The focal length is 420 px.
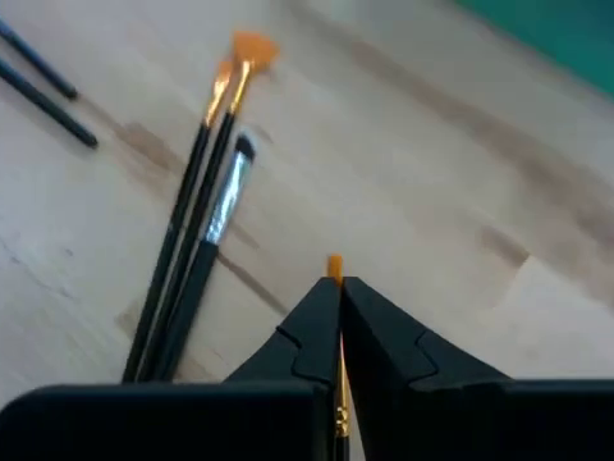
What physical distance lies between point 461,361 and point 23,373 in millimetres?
159

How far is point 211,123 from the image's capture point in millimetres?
190

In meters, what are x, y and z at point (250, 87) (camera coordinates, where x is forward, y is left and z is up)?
(0.200, 0.027, 0.069)

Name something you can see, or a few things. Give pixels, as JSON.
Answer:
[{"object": "thin paintbrush", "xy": [337, 274]}]

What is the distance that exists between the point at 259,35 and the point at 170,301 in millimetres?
139

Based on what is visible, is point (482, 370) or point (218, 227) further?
point (218, 227)

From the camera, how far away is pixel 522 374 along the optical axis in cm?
15.9

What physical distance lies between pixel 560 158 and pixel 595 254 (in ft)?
0.154

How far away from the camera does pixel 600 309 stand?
168mm

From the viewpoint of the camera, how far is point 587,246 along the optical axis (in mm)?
178

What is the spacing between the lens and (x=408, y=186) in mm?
185

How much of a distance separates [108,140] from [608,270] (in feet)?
0.740

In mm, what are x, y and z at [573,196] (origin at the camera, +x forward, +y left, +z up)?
(186, -120, 15)

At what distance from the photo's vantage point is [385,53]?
0.690ft

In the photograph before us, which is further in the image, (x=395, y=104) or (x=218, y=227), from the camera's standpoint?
(x=395, y=104)

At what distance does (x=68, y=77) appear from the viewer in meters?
0.199

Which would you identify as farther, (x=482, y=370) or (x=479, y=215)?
(x=479, y=215)

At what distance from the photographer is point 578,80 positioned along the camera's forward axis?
0.209 metres
